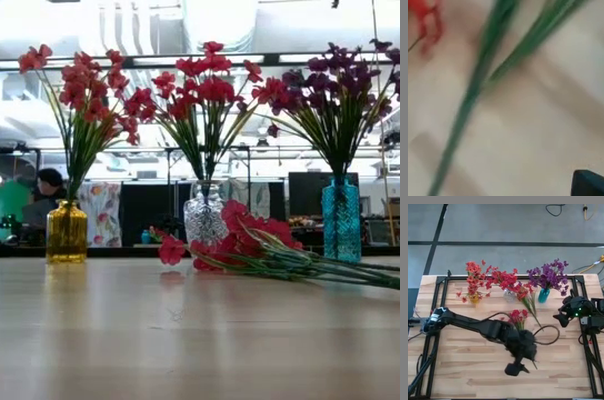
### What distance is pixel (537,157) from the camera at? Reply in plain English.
In camera coordinates, pixel (537,157) has a depth of 9.3 in.

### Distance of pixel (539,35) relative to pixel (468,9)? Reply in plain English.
The actual distance between pixel (468,9) and pixel (539,35) is close to 2.6 in.

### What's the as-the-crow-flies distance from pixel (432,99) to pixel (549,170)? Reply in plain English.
Going straight from pixel (432,99) to pixel (549,170) covers 4.0 in.

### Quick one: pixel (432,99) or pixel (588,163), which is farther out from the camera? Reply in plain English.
In this photo, of pixel (588,163) and pixel (432,99), the more distant one is pixel (432,99).

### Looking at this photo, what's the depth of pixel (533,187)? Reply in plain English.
In camera coordinates, pixel (533,187) has a depth of 9.0 in.

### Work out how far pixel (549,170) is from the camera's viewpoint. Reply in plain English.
The camera is separated from pixel (549,170) by 9.1 in.

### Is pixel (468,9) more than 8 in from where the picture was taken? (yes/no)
yes

